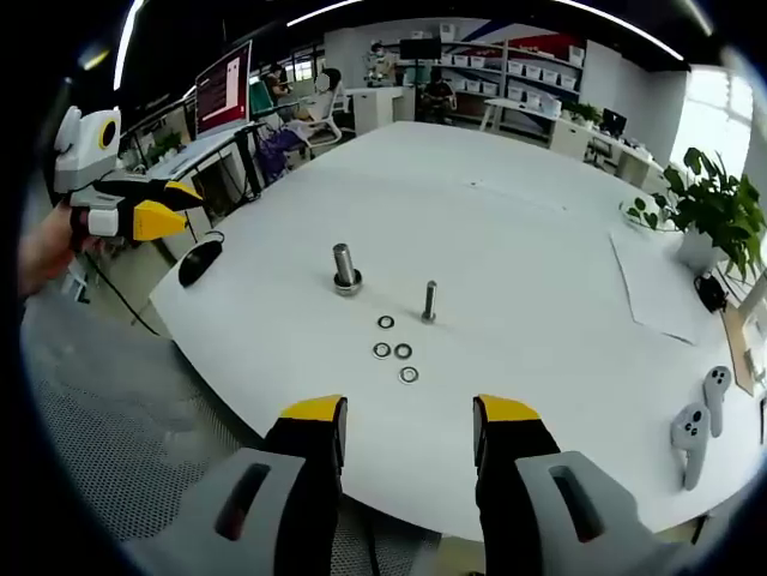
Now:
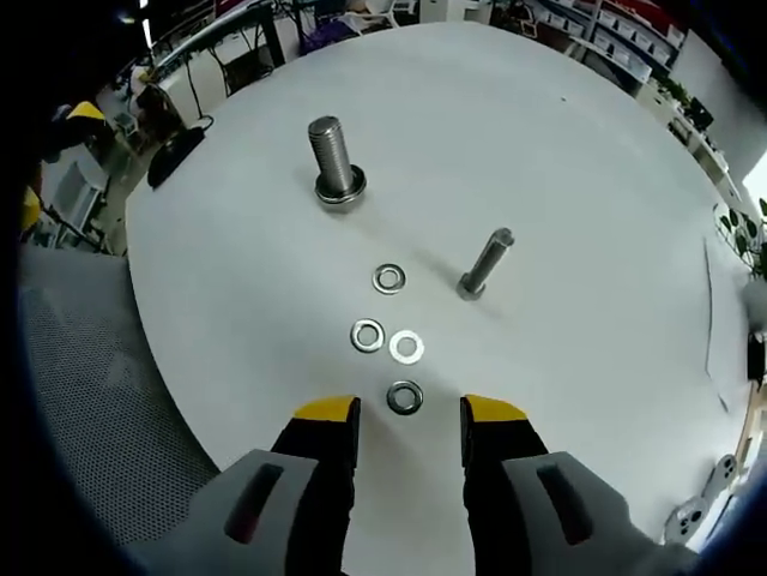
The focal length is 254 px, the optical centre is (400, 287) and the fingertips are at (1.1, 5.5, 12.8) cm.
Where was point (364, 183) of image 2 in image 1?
[360, 277]
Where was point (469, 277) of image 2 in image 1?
[425, 311]
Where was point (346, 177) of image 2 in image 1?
[352, 275]
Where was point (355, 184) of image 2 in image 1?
[356, 278]
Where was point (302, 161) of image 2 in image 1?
[315, 268]
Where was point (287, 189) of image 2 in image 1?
[311, 286]
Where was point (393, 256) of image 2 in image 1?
[385, 311]
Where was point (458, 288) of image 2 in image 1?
[421, 319]
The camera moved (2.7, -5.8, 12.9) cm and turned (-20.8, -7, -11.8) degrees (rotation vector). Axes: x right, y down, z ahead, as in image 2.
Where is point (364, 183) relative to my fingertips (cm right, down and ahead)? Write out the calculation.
Match in image 1: (360, 277)
Lens distortion: too large to triangulate
Estimated depth ≈ 16.1 cm
Right of the camera ≈ -2.4 cm
Down from the camera ≈ -7.1 cm
Offset = (right, down, depth) - fingertips = (-2.4, -7.1, 16.1) - (1.1, 5.5, 12.8) = (-3.5, -12.6, 3.3) cm
Between the fingers? no
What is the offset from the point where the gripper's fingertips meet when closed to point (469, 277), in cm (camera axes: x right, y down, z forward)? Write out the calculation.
Match in image 1: (425, 311)
Lens distortion: small
Corrected for the turn = (425, 311) rotated by (20.8, 7, 11.8) degrees = (462, 225)
Shift in y = 225 - 277 = -52 px
Pixels from centre = 225 - 287 = -62 px
Depth = (focal length × move down - pixels from centre × move ahead) / shift = (254 × (-5.8) - (-62) × 12.9) / (-52) = (-1473.2 - (-799.8)) / (-52) = -673.4 / (-52) = 12.9 cm
Right of the camera = (x - centre x) × depth / focal length = (469 - 400) × 12.9 / 254 = 3.5 cm
Down from the camera = (y - centre y) × depth / focal length = (277 - 287) × 12.9 / 254 = -0.5 cm
Offset = (right, down, depth) - fingertips = (3.5, -0.5, 12.9) - (1.1, 5.5, 12.8) = (2.4, -6.0, 0.1) cm
Between the fingers? no
